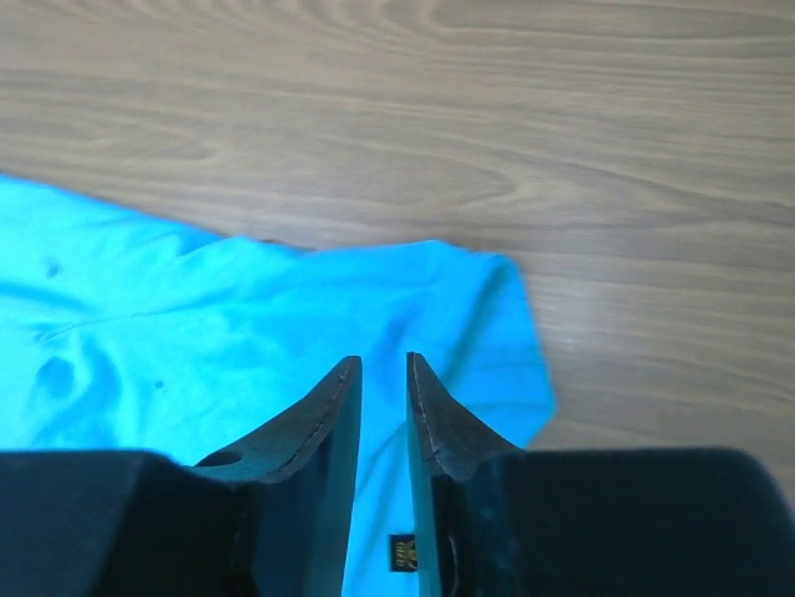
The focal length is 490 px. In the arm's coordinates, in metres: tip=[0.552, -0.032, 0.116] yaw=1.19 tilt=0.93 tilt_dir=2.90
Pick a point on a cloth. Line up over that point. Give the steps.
Cloth: at (158, 335)
Going straight down, the gripper lands at: (421, 351)
Error right in the image ~ -0.129 m
Error up in the image ~ 0.008 m
Image right, in the arm's axes = (cos(yaw), sin(yaw)) = (cos(1.19), sin(1.19)) = (0.372, 0.928)
Image up, in the arm's axes = (-sin(yaw), cos(yaw)) = (-0.928, 0.372)
Move = error right * image right + error up * image up = -0.129 * (0.372, 0.928) + 0.008 * (-0.928, 0.372) = (-0.055, -0.117) m
Target = tip + move = (0.552, -0.032) + (-0.055, -0.117) = (0.497, -0.149) m
Distance to move = sqrt((-0.055)**2 + (-0.117)**2) = 0.129 m
Already lined up (within 0.02 m)? 0.129 >= 0.02, so no
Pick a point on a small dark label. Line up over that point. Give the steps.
Small dark label: at (401, 544)
Going straight down, the gripper lands at: (421, 351)
Error right in the image ~ -0.010 m
Error up in the image ~ -0.090 m
Image right, in the arm's axes = (cos(yaw), sin(yaw)) = (cos(1.19), sin(1.19)) = (0.372, 0.928)
Image up, in the arm's axes = (-sin(yaw), cos(yaw)) = (-0.928, 0.372)
Move = error right * image right + error up * image up = -0.010 * (0.372, 0.928) + (-0.090) * (-0.928, 0.372) = (0.080, -0.043) m
Target = tip + move = (0.552, -0.032) + (0.080, -0.043) = (0.632, -0.075) m
Distance to move = sqrt(0.080**2 + (-0.043)**2) = 0.091 m
Already lined up (within 0.02 m)? 0.091 >= 0.02, so no
